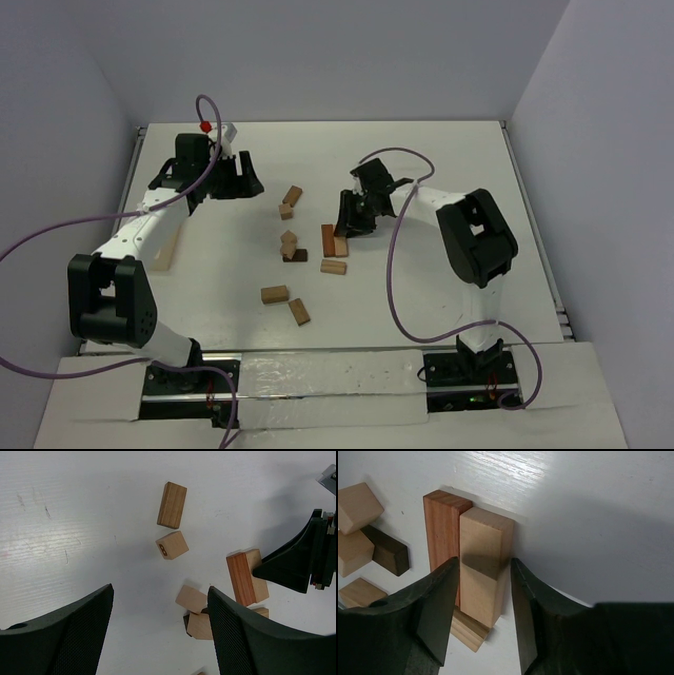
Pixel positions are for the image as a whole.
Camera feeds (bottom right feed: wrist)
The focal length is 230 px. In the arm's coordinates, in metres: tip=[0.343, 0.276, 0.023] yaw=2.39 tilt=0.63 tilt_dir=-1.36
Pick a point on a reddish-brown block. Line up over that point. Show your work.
Reddish-brown block: pixel (440, 535)
Where the gripper would land: (484, 562)
Error right in the image ≈ -0.032 m
Error up in the image ≈ 0.014 m
Image right, in the arm's axes = (cos(yaw), sin(yaw)) = (cos(2.39), sin(2.39)) = (-0.731, 0.683)
Image up, in the arm's axes = (-sin(yaw), cos(yaw)) = (-0.683, -0.731)
Move = error right · image right + error up · image up = -0.032 · (-0.731, 0.683) + 0.014 · (-0.683, -0.731) = (0.014, -0.032) m
Goal = tip + move = (0.343, 0.276) + (0.014, -0.032) = (0.357, 0.244) m
Distance to move = √(0.014² + (-0.032)²) = 0.035 m
Lined up before the move (within 0.02 m)? 0.035 ≥ 0.02, so no
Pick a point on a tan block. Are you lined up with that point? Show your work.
Tan block: pixel (483, 549)
Where the gripper would land: (484, 562)
Error right in the image ≈ 0.003 m
Error up in the image ≈ 0.015 m
Image right, in the arm's axes = (cos(yaw), sin(yaw)) = (cos(2.39), sin(2.39)) = (-0.731, 0.683)
Image up, in the arm's axes = (-sin(yaw), cos(yaw)) = (-0.683, -0.731)
Move = error right · image right + error up · image up = 0.003 · (-0.731, 0.683) + 0.015 · (-0.683, -0.731) = (-0.012, -0.009) m
Goal = tip + move = (0.343, 0.276) + (-0.012, -0.009) = (0.331, 0.267) m
Distance to move = √((-0.012)² + (-0.009)²) = 0.015 m
Lined up (within 0.02 m)? 0.015 < 0.02, so yes
